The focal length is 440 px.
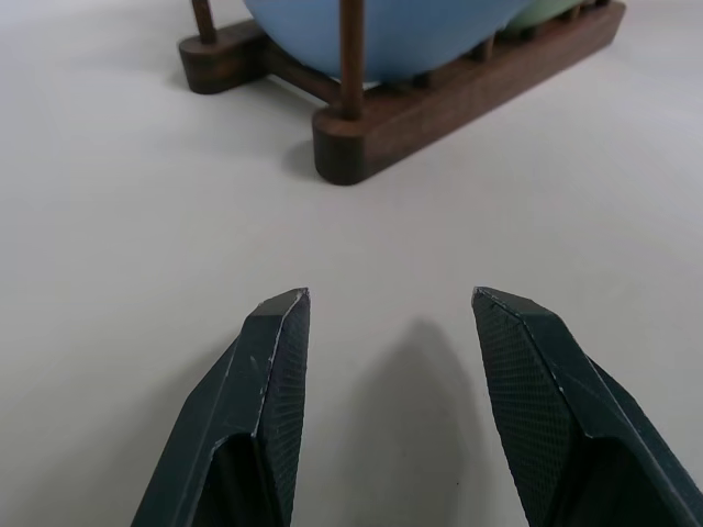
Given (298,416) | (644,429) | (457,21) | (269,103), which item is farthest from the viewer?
(269,103)

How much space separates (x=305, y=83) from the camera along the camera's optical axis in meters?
0.189

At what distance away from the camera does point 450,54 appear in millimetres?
154

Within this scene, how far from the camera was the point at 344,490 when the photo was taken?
0.288 feet

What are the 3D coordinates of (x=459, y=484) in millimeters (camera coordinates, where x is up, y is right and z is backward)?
(-45, 22, -88)

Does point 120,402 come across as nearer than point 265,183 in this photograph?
Yes

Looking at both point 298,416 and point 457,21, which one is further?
point 457,21

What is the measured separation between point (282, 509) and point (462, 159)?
0.465 ft

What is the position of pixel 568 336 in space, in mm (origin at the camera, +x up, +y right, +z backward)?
(-12, 37, -74)

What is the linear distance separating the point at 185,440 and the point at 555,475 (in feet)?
0.180

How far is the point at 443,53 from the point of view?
0.152 meters

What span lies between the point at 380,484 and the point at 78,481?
0.063 meters

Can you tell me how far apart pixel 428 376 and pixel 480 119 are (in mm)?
133

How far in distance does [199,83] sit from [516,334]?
18.4 centimetres

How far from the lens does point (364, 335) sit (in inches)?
4.46

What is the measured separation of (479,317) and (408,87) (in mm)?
102

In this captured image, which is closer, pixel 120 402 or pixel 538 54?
pixel 120 402

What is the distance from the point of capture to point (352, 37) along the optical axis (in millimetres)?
129

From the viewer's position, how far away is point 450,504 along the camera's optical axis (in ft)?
0.282

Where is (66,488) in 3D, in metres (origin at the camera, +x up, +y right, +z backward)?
(-0.046, -0.059, -0.089)

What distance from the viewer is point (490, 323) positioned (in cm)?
9.9

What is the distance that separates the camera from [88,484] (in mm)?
89

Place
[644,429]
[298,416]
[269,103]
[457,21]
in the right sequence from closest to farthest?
[644,429]
[298,416]
[457,21]
[269,103]
